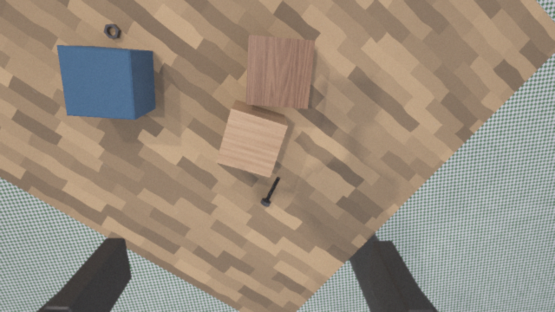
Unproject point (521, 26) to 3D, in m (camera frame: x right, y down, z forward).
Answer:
(0.258, -0.137, 0.325)

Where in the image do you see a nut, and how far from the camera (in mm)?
(107, 31), 305 mm

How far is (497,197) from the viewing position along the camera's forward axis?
1.083 meters

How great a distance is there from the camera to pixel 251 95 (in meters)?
0.294

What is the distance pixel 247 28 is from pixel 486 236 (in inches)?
48.12

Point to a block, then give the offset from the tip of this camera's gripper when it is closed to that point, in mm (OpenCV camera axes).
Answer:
(279, 71), offset (13, -122, 160)

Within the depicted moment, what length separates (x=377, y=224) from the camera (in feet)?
1.302

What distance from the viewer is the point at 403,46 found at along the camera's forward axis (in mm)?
326

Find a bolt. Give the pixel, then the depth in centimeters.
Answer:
(266, 200), 37.0 centimeters

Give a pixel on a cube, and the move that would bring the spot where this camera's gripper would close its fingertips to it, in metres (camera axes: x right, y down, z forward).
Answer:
[252,139], offset (-0.012, -0.059, 0.167)

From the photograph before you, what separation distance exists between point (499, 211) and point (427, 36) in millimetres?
1057

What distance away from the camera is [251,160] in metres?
0.302

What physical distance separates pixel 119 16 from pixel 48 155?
0.579 ft

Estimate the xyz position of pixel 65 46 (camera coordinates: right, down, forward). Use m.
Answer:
(-0.177, -0.092, 0.258)

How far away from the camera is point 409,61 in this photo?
0.332 meters

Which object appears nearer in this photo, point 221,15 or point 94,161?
point 221,15

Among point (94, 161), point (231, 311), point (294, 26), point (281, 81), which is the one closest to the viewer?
point (281, 81)

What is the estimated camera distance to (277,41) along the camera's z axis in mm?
279

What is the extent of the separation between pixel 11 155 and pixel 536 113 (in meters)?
1.307

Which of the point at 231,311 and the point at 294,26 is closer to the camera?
the point at 294,26

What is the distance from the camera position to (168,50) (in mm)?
317
